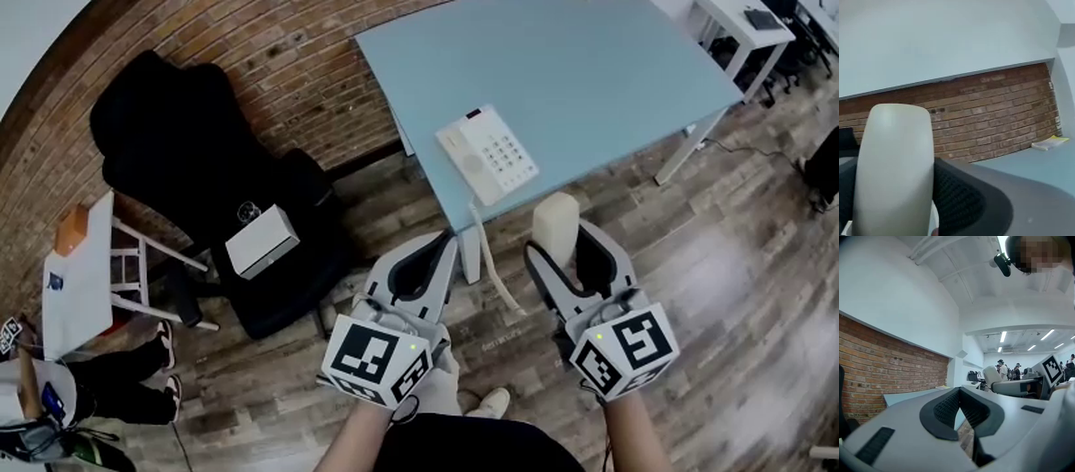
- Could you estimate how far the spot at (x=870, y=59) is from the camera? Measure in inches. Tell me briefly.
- Looks like 33.8 inches.
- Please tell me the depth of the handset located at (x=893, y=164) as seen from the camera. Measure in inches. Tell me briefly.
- About 2.9 inches from the camera.
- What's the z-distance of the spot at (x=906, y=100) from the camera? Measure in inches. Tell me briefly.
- 41.1 inches or so.
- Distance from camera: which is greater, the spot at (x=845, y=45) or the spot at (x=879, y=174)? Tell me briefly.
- The spot at (x=845, y=45) lies farther out.
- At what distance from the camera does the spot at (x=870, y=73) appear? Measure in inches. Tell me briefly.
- 33.8 inches or so.
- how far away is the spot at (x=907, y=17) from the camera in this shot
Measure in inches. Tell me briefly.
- Looks like 35.9 inches.
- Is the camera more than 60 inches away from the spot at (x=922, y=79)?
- no
